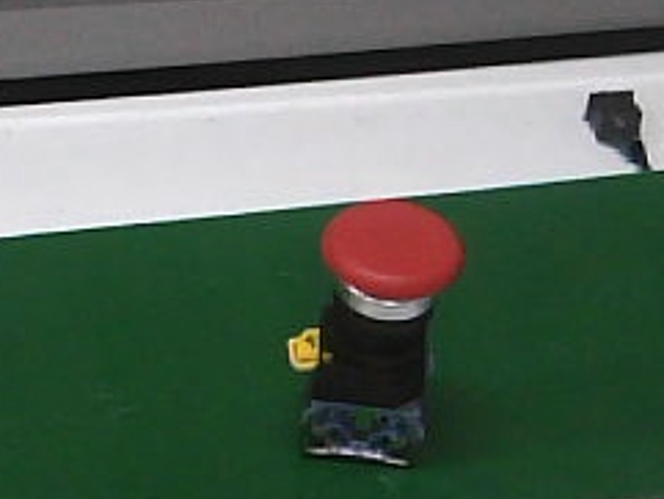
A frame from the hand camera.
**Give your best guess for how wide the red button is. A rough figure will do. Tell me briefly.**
Measured across, the red button comes to 37 millimeters.

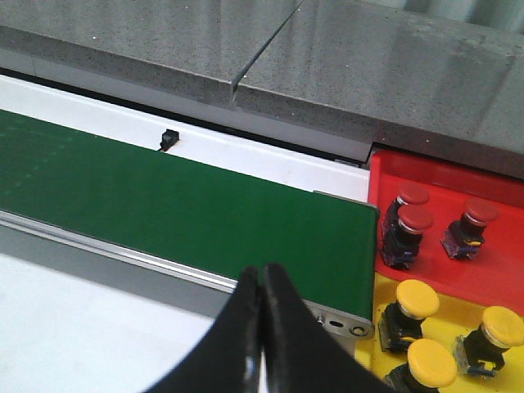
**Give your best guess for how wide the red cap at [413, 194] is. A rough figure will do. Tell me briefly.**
Measured across, the red cap at [413, 194] comes to 34 millimeters.

